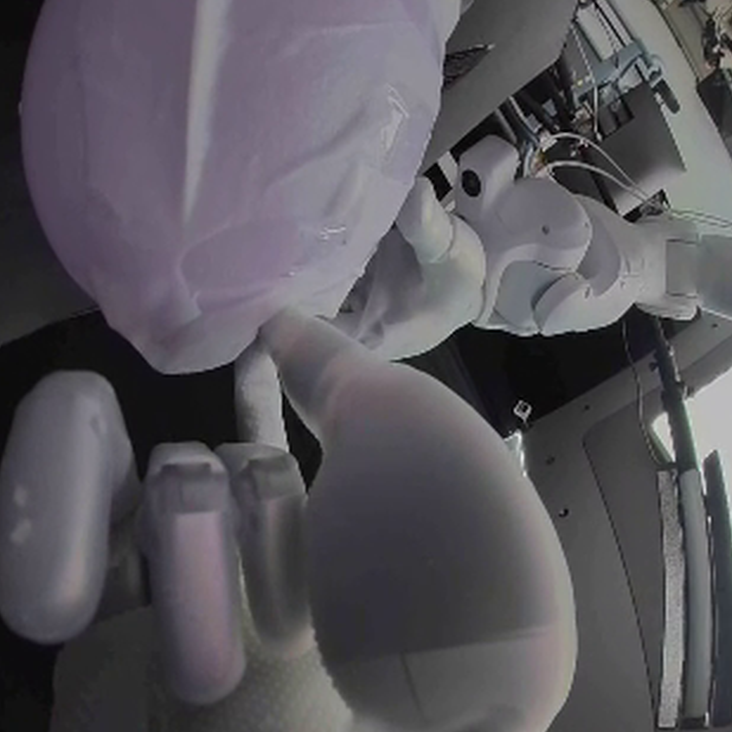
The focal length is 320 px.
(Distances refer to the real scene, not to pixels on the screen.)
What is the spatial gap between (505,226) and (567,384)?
274.7cm

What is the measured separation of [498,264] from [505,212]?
3.3 cm

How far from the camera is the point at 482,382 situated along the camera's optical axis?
263.2 cm

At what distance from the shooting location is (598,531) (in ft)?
4.66

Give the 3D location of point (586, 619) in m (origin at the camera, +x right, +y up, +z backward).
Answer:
(1.065, -0.883, -1.110)

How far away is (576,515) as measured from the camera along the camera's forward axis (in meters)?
1.61

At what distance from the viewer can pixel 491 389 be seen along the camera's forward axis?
2.63m

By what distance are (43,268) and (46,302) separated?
0.098 ft

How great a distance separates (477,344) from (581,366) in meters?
0.91

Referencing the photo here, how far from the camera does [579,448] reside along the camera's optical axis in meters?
1.99

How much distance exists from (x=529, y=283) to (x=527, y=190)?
0.189 feet

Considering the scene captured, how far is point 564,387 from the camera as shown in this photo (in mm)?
2454

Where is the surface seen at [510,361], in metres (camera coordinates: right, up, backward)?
(1.221, 0.052, -2.586)

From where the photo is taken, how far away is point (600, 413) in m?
2.07

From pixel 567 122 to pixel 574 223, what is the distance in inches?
23.62

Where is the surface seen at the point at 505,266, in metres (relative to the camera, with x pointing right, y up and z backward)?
(0.105, 0.061, -0.228)

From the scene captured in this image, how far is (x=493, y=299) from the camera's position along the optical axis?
243 mm

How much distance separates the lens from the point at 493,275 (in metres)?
0.23
